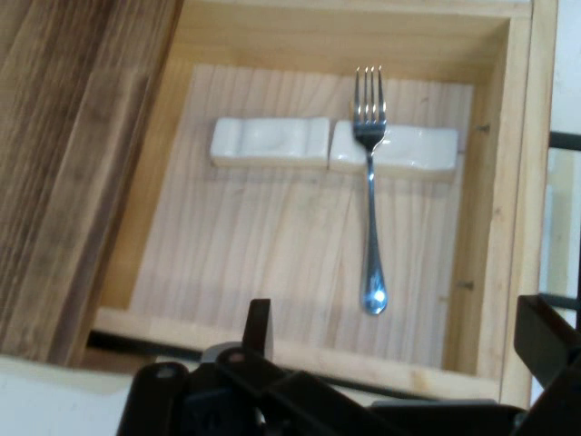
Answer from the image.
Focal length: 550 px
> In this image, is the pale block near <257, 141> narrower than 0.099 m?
Yes
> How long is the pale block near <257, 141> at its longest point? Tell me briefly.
Measured end to end, the pale block near <257, 141> is approximately 0.102 m.
